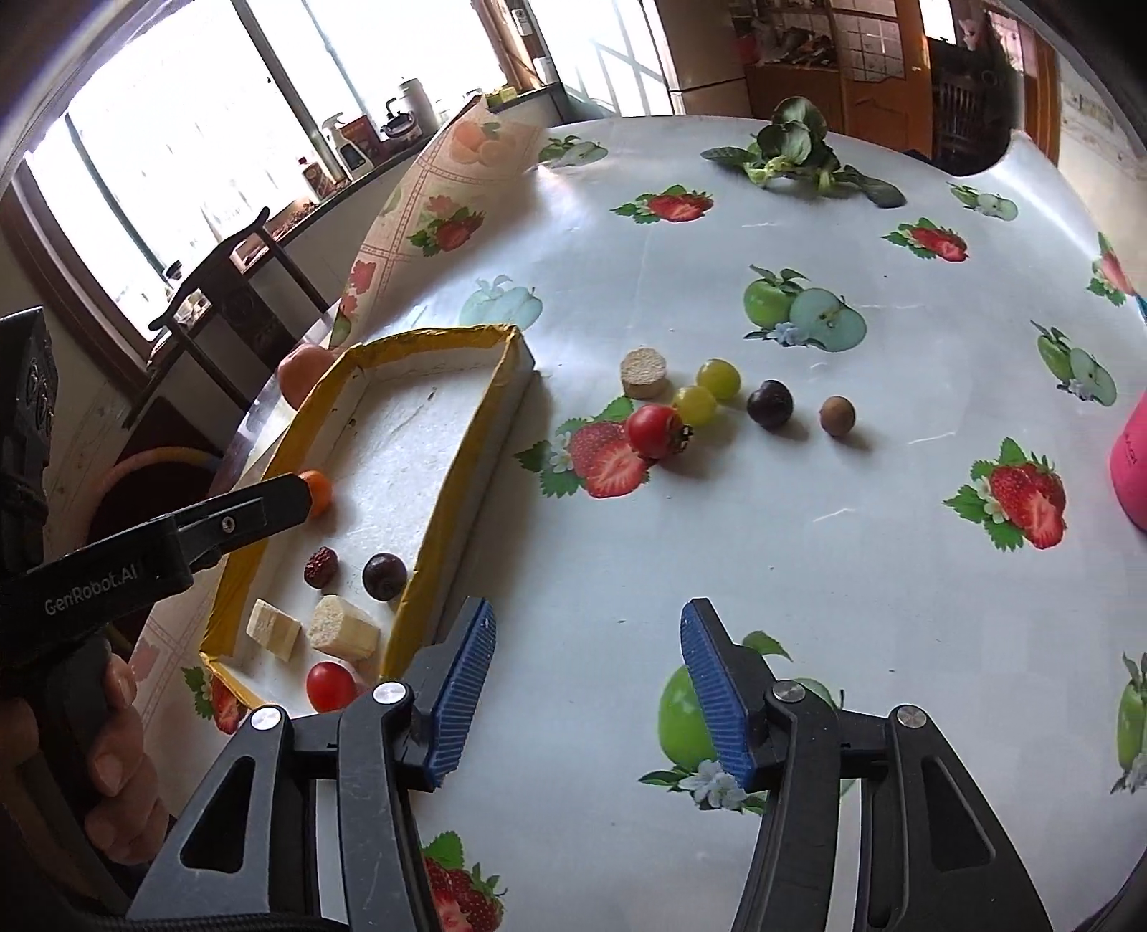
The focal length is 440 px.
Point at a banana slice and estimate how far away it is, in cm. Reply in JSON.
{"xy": [644, 371], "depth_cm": 26.5}
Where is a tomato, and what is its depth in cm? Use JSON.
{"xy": [653, 431], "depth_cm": 22.9}
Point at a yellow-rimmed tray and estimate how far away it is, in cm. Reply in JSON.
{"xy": [459, 459], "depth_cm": 23.2}
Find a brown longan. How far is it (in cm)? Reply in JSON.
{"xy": [837, 414], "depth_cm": 20.7}
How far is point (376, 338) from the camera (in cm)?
42.1
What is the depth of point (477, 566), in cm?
24.1
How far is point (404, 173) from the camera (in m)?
1.04
